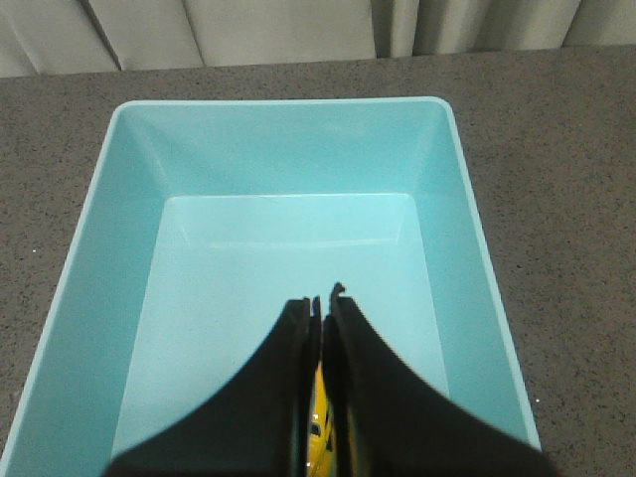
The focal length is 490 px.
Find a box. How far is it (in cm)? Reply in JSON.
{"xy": [229, 209], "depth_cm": 42.3}
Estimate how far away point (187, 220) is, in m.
0.416
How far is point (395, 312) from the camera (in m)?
0.367
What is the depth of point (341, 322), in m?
0.105
